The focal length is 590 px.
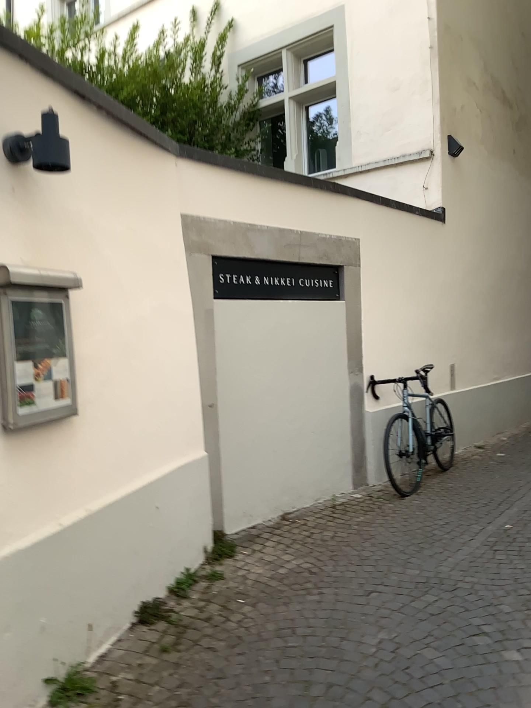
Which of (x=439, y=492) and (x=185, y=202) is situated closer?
(x=185, y=202)

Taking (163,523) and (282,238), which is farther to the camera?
(282,238)

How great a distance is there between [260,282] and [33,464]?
2.46 m

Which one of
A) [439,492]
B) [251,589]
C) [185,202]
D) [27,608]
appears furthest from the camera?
[439,492]

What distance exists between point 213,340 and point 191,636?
1825mm

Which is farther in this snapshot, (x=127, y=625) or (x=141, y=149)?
(x=141, y=149)

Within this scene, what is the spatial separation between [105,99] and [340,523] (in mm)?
3044

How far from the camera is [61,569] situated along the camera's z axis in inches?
93.1

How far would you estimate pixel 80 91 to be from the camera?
267 centimetres

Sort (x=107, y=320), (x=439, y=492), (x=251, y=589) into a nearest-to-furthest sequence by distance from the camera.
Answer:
1. (x=107, y=320)
2. (x=251, y=589)
3. (x=439, y=492)

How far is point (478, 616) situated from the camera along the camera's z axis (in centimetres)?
281

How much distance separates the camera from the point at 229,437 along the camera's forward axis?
13.1ft

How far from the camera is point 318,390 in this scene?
15.4ft

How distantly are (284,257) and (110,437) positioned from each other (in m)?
2.15

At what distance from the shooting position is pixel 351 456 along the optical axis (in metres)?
4.97

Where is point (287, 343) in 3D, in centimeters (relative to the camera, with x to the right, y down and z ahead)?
(16, -7, 445)

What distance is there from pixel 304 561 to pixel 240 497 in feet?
2.40

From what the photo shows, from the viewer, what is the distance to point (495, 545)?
3719 millimetres

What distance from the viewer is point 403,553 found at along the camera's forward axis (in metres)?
3.62

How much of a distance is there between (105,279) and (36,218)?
54cm

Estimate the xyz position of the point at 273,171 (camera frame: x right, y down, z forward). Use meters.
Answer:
(0.05, -1.32, 4.32)

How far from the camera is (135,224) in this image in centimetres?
315

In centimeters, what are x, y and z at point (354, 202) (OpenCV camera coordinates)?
(73, -126, 495)
